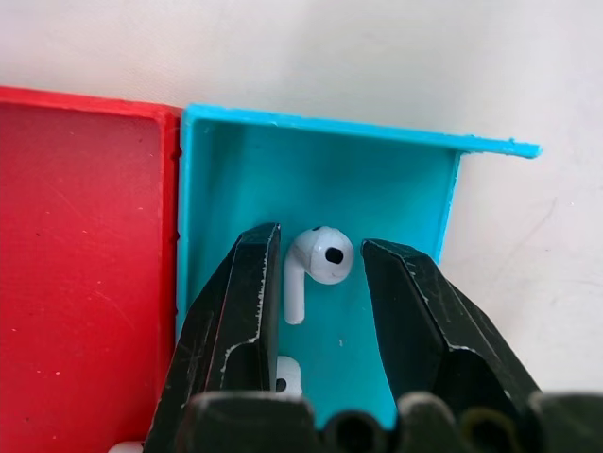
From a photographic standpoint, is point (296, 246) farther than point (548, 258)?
No

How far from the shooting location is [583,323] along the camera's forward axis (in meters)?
0.131

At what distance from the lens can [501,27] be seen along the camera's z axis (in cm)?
10.2

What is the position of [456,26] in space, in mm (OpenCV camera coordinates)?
(42, -54, 100)

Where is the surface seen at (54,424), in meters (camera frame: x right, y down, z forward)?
(-0.075, 0.060, 0.110)

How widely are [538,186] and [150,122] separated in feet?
0.373

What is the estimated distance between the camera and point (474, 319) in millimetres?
65

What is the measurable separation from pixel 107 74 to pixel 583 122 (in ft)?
0.443

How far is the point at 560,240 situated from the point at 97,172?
14.0 cm

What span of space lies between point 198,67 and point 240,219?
0.041 metres

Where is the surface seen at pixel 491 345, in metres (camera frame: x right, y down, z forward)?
(0.032, 0.020, 0.062)

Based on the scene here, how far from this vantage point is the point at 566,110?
0.110 m

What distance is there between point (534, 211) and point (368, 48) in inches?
2.85

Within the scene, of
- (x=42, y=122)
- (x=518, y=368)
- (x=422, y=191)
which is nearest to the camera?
(x=518, y=368)

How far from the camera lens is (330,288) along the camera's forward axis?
10.8 centimetres

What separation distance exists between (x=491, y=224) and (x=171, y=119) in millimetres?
97

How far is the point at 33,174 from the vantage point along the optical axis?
0.089 m

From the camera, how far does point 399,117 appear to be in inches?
4.07

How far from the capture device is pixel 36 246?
94 millimetres

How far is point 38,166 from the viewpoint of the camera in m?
0.088

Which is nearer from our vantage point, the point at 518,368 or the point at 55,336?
the point at 518,368

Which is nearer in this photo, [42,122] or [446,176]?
[42,122]

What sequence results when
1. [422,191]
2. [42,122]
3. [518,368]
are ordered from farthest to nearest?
[422,191]
[42,122]
[518,368]
